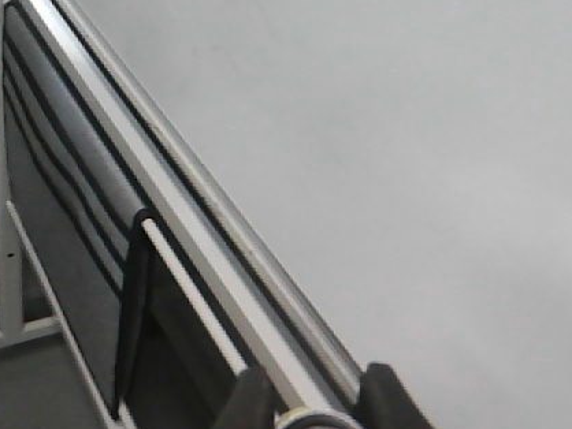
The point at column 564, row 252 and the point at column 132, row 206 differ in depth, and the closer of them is the point at column 564, row 252.
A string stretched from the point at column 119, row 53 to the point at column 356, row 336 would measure 31 centimeters.
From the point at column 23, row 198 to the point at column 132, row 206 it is 38 centimeters.
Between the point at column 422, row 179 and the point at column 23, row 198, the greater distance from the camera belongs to the point at column 23, row 198.
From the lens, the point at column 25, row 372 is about 119 centimeters away.
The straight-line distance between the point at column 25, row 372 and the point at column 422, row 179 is 109 centimeters.
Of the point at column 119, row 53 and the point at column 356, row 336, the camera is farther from the point at column 119, row 53.
